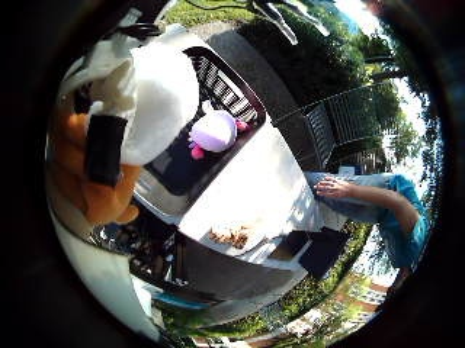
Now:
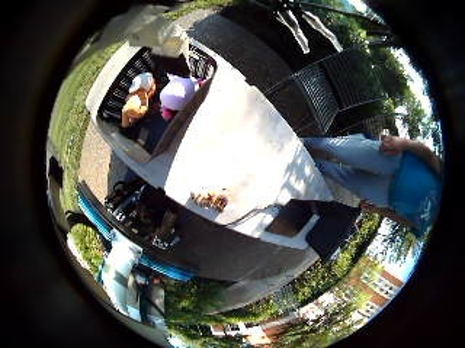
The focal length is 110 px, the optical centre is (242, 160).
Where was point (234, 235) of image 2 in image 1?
[226, 259]
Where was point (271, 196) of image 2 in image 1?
[278, 229]
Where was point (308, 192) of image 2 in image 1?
[306, 222]
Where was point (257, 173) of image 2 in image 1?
[270, 210]
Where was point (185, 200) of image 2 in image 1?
[199, 236]
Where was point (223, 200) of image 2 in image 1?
[244, 239]
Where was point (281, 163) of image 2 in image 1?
[289, 200]
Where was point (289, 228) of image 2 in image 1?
[288, 253]
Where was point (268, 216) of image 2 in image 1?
[272, 246]
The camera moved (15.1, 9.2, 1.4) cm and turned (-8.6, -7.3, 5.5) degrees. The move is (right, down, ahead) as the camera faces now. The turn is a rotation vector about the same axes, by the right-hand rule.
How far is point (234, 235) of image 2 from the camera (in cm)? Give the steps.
Same point in image 1: (226, 259)
Lens distortion: too large to triangulate
Estimated depth ≈ 112.0 cm
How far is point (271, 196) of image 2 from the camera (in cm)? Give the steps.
Same point in image 1: (278, 229)
Lens distortion: too large to triangulate
Estimated depth ≈ 53.8 cm
